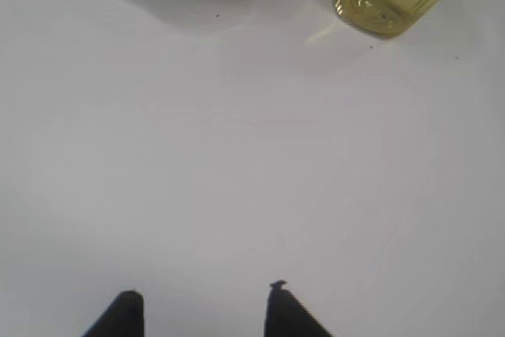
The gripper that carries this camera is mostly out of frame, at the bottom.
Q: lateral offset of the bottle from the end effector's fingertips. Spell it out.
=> thirteen centimetres to the right
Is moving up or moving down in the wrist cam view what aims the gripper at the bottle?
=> up
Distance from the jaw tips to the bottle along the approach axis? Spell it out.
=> twenty-six centimetres
